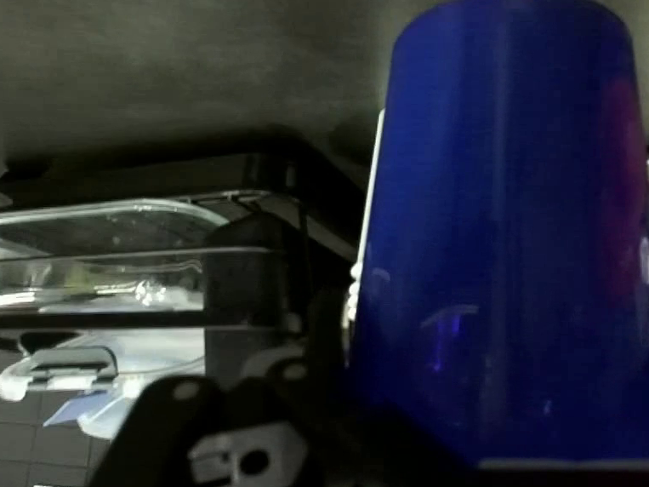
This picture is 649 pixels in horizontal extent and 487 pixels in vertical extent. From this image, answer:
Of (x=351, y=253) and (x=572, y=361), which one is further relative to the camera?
(x=351, y=253)

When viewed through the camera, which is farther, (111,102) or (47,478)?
(47,478)

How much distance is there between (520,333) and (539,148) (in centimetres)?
4.1

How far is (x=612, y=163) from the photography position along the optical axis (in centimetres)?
13.1

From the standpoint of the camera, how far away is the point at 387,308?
13.3 cm

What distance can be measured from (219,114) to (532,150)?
25.6cm

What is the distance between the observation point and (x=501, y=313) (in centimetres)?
11.8

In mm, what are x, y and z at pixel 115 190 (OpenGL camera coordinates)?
(-119, 30, -371)

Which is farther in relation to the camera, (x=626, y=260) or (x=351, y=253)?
(x=351, y=253)

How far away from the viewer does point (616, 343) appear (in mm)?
116

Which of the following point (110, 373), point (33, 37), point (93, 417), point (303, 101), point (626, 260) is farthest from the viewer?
point (93, 417)

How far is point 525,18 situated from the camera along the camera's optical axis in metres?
0.14

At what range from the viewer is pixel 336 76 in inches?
12.08

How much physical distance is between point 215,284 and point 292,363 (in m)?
0.22

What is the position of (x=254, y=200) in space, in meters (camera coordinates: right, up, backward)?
(-0.038, 0.024, -0.347)

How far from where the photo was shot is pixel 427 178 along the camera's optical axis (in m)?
0.14

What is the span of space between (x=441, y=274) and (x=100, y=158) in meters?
0.36

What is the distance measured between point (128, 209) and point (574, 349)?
0.30 m

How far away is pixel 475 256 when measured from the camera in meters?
0.12

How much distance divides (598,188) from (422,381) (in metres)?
0.06

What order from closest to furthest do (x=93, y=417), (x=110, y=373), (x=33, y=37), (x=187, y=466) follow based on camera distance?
(x=187, y=466)
(x=33, y=37)
(x=110, y=373)
(x=93, y=417)

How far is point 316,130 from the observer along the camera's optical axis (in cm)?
36.7

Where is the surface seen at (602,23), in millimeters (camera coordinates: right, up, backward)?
(67, 53, -145)
